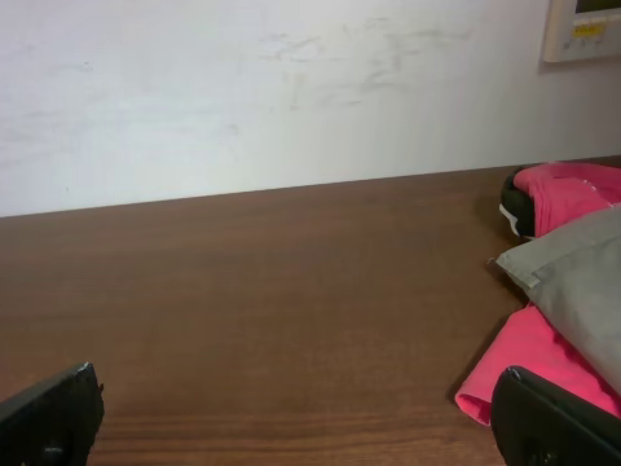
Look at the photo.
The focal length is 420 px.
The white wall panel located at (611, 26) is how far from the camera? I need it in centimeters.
It's about 53.7 cm away.
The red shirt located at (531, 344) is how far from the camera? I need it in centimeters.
It's about 31.3 cm away.
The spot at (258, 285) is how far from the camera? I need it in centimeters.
It's about 42.2 cm away.
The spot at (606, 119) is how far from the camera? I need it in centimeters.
It's about 60.2 cm away.
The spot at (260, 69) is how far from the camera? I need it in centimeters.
It's about 56.0 cm away.
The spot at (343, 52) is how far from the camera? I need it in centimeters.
It's about 55.1 cm away.
